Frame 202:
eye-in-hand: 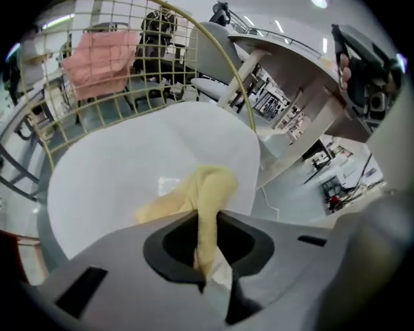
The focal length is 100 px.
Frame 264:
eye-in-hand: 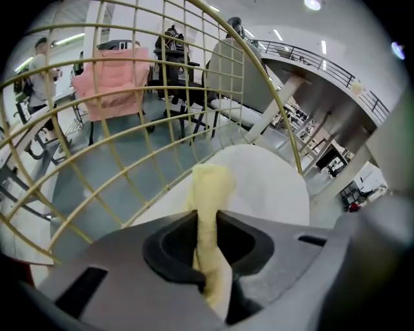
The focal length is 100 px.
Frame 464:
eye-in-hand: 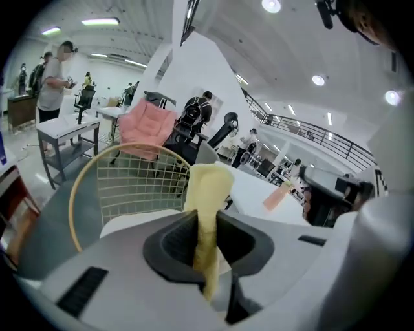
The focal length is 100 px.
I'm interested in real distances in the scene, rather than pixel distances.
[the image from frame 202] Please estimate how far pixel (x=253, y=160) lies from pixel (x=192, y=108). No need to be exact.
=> about 206 mm
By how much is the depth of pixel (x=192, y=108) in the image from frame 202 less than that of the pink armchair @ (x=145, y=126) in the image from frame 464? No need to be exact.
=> 1011 mm
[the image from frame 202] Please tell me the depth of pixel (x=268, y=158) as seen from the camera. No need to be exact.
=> about 330 mm
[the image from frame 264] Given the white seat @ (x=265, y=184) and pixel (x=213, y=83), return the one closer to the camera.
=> the white seat @ (x=265, y=184)
